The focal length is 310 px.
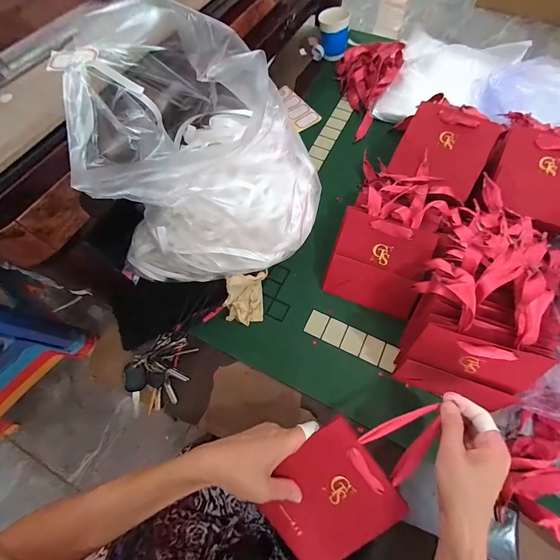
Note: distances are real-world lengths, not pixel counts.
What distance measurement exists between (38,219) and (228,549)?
480 millimetres

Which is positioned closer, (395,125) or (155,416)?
(395,125)

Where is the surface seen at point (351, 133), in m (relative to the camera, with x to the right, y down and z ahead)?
(0.152, -0.310, 0.638)

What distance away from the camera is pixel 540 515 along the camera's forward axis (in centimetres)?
35.4

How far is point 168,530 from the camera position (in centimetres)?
44.1

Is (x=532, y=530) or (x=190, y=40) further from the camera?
(x=532, y=530)

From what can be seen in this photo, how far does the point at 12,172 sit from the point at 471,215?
60.0 centimetres

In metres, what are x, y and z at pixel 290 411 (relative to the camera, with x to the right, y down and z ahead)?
(0.016, 0.189, 0.447)

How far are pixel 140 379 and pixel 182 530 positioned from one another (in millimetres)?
217

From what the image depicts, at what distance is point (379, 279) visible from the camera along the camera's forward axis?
1.563 ft

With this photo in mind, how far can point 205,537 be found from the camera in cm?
42.6

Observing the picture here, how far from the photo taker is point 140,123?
1.134 ft

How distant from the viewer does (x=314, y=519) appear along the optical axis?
0.355 meters

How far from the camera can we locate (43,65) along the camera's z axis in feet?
1.134

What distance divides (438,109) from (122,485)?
0.690 meters

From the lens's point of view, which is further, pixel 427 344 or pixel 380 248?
pixel 380 248

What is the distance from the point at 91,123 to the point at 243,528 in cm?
56.7

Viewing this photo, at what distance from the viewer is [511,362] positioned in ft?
1.182

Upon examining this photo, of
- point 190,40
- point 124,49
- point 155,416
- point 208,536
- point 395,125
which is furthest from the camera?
point 155,416

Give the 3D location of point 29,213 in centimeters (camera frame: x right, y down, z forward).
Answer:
(-27.2, -7.3, 34.0)

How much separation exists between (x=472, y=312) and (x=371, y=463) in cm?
20.5

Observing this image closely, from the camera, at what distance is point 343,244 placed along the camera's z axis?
485 mm

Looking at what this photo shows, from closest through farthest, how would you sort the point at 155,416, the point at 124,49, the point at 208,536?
the point at 124,49 → the point at 208,536 → the point at 155,416
